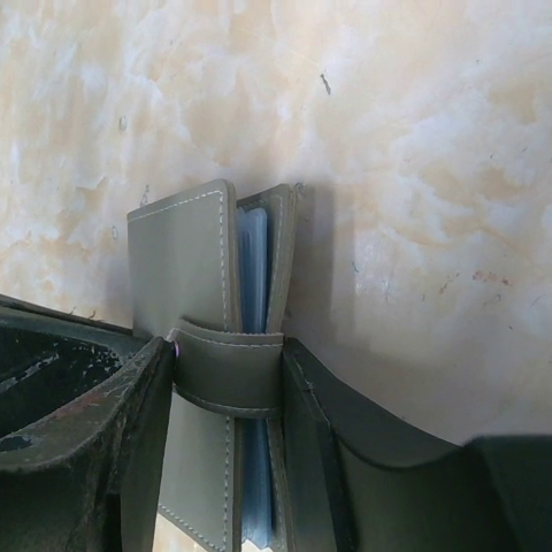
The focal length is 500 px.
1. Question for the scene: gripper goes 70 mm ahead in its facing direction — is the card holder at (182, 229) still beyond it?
no
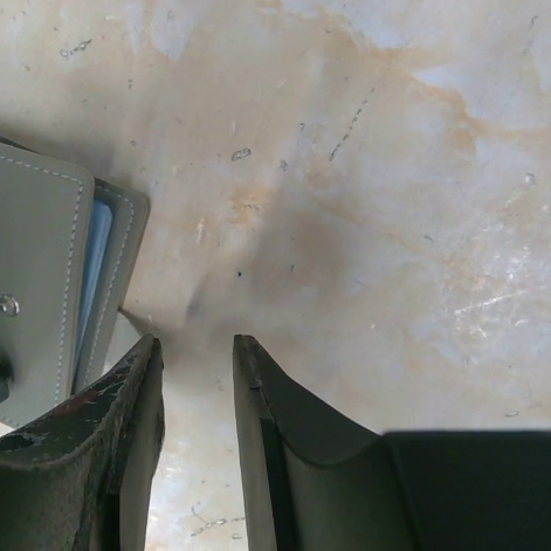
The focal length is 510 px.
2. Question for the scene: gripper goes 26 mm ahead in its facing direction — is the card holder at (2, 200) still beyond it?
yes
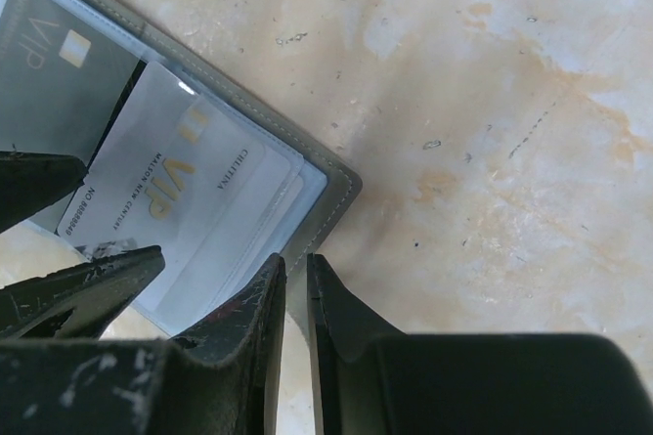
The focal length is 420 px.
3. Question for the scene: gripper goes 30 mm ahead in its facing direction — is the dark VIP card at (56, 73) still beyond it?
yes
